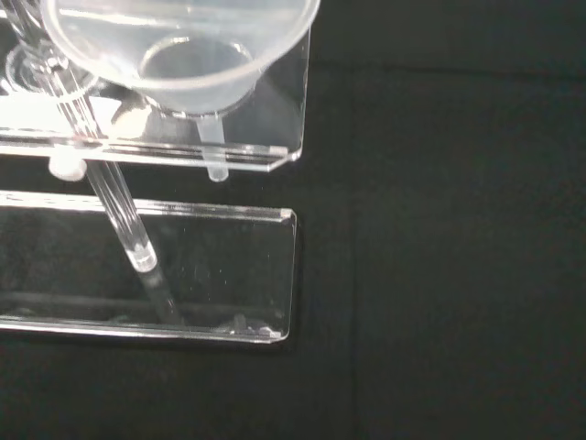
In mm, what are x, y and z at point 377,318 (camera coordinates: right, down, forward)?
(54, 64, 368)

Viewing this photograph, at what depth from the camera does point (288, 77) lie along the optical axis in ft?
0.720

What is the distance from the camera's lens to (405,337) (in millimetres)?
362

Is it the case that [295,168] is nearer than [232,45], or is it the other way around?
[232,45]

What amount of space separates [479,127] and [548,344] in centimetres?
17.9

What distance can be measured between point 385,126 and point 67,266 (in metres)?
0.260

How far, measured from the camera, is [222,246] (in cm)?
38.8

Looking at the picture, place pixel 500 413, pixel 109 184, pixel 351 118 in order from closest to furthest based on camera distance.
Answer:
pixel 109 184 → pixel 500 413 → pixel 351 118

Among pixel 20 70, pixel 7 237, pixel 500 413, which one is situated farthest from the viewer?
pixel 7 237

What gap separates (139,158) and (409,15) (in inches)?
15.31

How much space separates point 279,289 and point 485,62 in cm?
28.0

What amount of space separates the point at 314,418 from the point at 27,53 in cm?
24.5

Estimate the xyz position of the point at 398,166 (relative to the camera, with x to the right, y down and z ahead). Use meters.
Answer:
(0.079, -0.042, 0.431)

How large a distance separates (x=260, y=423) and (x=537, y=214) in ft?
0.813

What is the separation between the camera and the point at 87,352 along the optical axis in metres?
0.349

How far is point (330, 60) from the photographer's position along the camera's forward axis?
48.4 cm

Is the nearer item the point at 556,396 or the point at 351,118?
the point at 556,396

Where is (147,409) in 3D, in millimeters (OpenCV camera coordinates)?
(-87, 111, 333)

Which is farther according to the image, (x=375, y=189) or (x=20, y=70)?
(x=375, y=189)

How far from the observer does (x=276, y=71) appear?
0.723ft

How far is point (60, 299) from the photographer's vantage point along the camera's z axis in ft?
1.195

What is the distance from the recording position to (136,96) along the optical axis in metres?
0.212

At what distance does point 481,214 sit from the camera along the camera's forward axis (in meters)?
0.412
